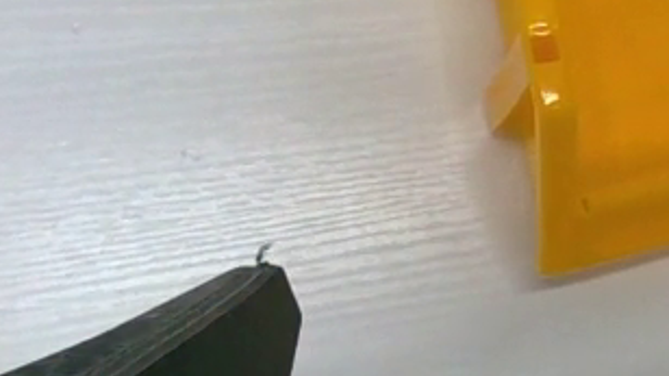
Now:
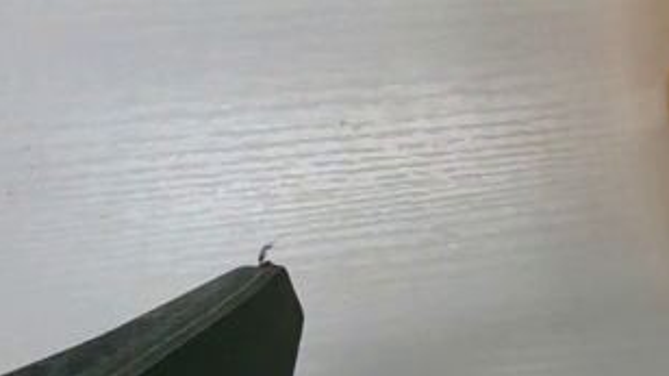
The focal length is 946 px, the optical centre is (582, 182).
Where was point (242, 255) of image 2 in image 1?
[82, 285]
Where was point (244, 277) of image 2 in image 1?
on the gripper
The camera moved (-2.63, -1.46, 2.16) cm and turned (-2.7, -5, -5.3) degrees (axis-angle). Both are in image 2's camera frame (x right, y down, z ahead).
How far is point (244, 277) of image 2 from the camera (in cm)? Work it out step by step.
Match in image 1: it moves with the camera, so can't triangulate
Estimated depth ≈ 13.3 cm
